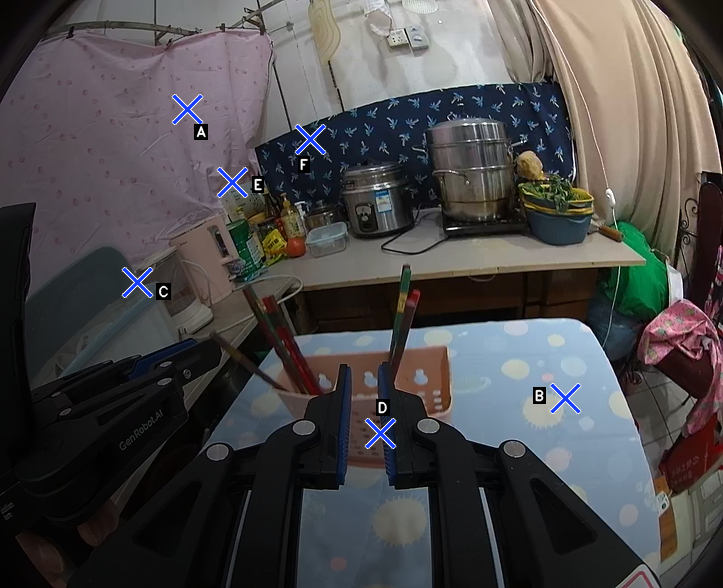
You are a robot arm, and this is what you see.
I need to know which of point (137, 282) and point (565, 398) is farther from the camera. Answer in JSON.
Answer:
{"result": "point (137, 282)"}
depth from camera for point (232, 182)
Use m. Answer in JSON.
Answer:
{"result_m": 1.106}
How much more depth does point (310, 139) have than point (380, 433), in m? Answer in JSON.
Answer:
{"result_m": 0.827}
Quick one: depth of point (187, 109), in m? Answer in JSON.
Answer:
{"result_m": 0.756}
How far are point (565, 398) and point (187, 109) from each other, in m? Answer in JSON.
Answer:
{"result_m": 1.432}
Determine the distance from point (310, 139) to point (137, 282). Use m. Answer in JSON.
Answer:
{"result_m": 0.967}
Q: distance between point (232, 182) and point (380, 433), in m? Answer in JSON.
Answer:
{"result_m": 1.250}
